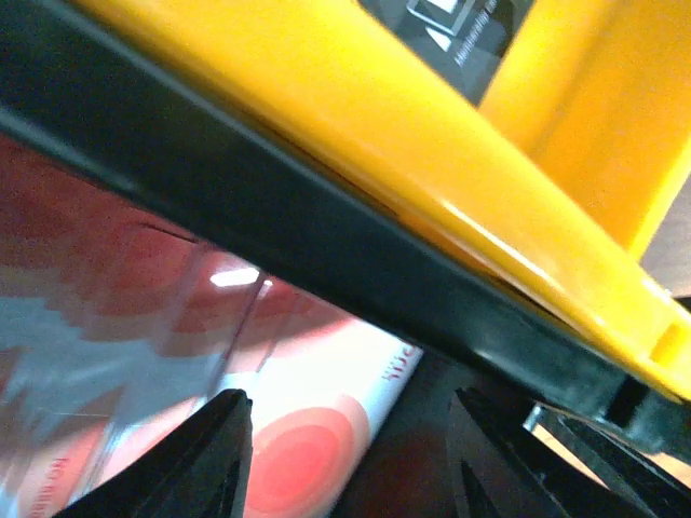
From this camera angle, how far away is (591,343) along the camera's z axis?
0.067 metres

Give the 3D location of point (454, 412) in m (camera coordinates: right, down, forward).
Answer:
(0.025, 0.034, 0.095)

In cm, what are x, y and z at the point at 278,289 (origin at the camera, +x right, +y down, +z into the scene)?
(-1.8, 0.8, 11.7)

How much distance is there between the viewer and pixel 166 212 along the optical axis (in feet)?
0.151

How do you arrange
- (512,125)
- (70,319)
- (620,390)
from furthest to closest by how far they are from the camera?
(512,125) → (70,319) → (620,390)

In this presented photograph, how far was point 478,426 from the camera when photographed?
0.076 metres

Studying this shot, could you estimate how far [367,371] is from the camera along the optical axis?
0.136 metres

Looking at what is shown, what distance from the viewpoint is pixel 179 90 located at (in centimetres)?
4.1

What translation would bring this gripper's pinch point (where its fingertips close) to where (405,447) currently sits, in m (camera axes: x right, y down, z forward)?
(0.019, 0.025, 0.040)

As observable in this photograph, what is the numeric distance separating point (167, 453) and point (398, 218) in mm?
50

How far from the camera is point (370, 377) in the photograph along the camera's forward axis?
5.41 inches

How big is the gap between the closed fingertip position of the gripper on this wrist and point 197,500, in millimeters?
37

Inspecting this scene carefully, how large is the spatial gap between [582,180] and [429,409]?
3.15 inches

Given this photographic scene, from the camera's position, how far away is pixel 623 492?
0.123 m

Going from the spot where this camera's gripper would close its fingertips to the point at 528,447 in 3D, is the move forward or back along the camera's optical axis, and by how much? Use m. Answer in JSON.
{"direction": "back", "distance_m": 0.030}

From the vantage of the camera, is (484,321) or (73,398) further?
(73,398)

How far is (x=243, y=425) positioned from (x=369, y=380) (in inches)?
2.10

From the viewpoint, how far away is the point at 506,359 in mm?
64

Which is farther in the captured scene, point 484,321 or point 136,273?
point 136,273

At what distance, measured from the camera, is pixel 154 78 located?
4.1cm

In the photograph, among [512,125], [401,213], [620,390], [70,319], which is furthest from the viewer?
[512,125]

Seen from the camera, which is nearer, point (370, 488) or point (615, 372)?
point (615, 372)

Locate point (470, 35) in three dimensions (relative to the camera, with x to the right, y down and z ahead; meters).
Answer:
(0.034, -0.060, 0.111)

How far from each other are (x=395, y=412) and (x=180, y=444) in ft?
0.297

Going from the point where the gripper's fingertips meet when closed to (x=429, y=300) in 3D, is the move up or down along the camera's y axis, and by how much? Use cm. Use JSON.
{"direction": "up", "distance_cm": 2.9}

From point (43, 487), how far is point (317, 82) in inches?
4.96

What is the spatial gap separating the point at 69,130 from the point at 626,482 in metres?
0.158
